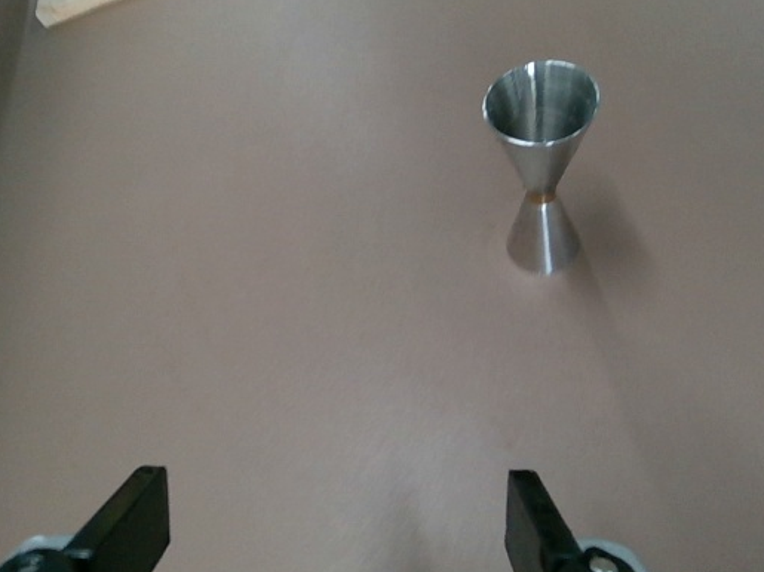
Q: Based on the wrist camera image, which vertical direction must the end effector shift to point directly at the steel measuring cup?
a) up b) down
Answer:
a) up
What is the forward (approach-axis) distance from the jaw tips to the steel measuring cup?
a) 19.2 cm b) 11.2 cm
Answer:
b) 11.2 cm
Which way is the steel measuring cup from the fingertips, left or right, and how far?
a) left by 8.7 cm b) right by 8.7 cm
Answer:
b) right by 8.7 cm
